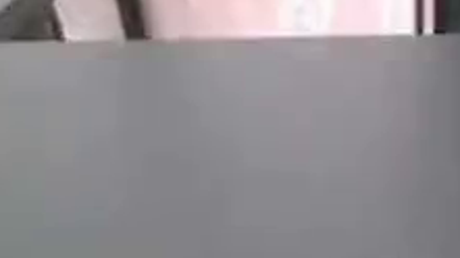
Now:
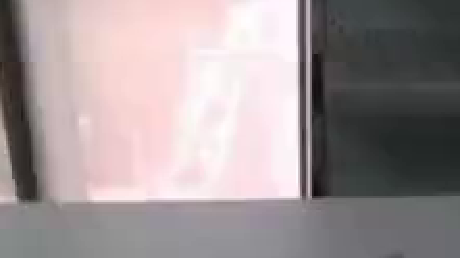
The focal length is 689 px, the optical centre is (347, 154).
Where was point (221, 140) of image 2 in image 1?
out of view
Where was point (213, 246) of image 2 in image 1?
[337, 89]
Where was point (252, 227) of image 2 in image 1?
[383, 68]
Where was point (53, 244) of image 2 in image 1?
[152, 85]
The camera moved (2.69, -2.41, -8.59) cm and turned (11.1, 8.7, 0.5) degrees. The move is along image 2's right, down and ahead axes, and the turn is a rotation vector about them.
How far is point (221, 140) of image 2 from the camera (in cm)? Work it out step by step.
Same point in image 1: out of view, so can't triangulate
Estimated depth ~ 166.2 cm
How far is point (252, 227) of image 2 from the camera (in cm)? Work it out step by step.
Same point in image 1: (383, 68)
Lens distortion: small
Without the rotation = (383, 68) rotated by (-11.1, -8.7, -0.5) degrees = (278, 202)
Shift in x = 278 - 252 = 26 px
Pixels from centre = 278 - 347 = -69 px
Depth = (focal length * move right - pixels from centre * move ahead) / shift = (689 * 2.69 - (-69) * (-8.59)) / 26 = (1853.41 - 592.71) / 26 = 1260.7 / 26 = 48.5 cm
